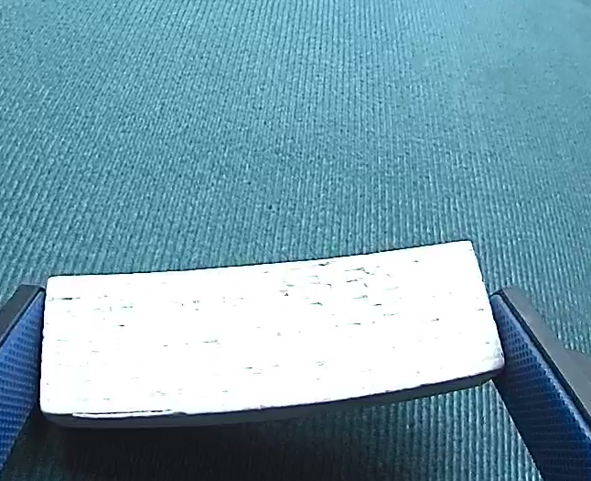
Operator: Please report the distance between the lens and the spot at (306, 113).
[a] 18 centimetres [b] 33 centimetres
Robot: a
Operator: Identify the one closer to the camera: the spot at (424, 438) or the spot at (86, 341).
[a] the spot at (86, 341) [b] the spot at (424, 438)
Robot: a
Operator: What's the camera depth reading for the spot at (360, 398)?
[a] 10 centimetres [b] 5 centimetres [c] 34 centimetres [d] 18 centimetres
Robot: a
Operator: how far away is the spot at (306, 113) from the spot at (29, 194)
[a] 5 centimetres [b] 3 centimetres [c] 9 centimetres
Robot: c
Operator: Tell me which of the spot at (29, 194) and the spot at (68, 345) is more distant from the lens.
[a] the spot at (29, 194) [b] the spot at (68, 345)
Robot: a
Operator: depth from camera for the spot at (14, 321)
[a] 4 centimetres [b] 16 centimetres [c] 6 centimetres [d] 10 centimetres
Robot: d
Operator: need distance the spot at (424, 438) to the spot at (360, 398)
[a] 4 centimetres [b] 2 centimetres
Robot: a
